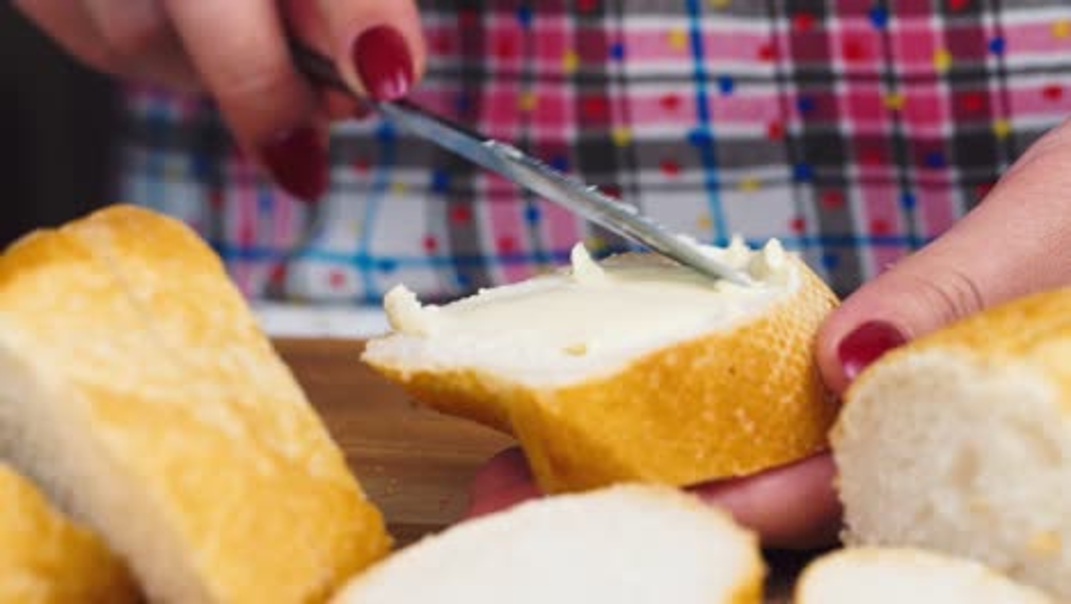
- What distance is there between the butter knife located at (529, 172) and the slice of bread located at (625, 364)? [m]
= 0.058
- Find which of the spot at (181, 396) and the butter knife lies farther from the camera.
= butter knife
- At what distance from the camera does the slice of bread located at (625, 364) appear? [m]
= 0.447
- Compute the depth of the spot at (225, 488) in camera coordinates. [m]
= 0.415
- How far does the spot at (81, 406) lie from the point of view of this shot? [m]
= 0.408
